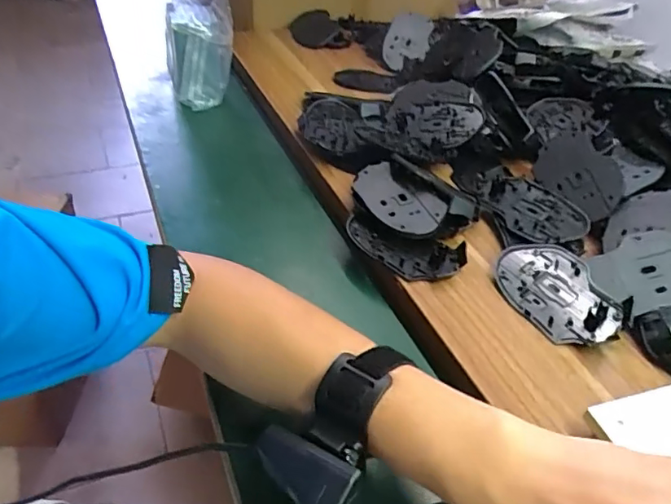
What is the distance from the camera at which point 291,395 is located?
33.1 cm

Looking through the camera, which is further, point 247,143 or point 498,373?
point 247,143

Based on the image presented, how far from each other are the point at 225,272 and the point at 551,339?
0.27 meters

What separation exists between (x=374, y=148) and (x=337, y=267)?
15.1 centimetres

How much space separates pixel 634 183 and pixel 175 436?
0.94 metres

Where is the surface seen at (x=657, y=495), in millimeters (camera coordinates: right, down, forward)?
(140, 106, 236)

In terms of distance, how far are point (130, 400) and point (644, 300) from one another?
1.09 metres

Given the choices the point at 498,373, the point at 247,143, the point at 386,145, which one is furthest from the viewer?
the point at 247,143

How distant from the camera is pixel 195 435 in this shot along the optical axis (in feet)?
3.52

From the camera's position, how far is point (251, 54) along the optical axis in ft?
2.75

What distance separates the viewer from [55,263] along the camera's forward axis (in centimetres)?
29.9

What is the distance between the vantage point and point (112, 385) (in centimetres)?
122.0

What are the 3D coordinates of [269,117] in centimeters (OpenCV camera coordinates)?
(-8.6, -17.4, 70.0)

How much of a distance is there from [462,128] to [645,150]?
0.21m

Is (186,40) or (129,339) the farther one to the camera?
(186,40)

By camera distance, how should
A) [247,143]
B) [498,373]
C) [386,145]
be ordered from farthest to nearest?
[247,143], [386,145], [498,373]

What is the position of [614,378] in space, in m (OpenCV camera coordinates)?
(0.217, 0.098, 0.420)

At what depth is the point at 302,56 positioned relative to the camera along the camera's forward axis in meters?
0.81

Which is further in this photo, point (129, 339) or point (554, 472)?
point (129, 339)

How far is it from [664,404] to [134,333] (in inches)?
13.89

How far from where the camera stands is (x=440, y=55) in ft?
2.62

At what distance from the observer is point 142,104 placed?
2.419ft

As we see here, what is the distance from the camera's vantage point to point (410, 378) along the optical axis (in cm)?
30.9
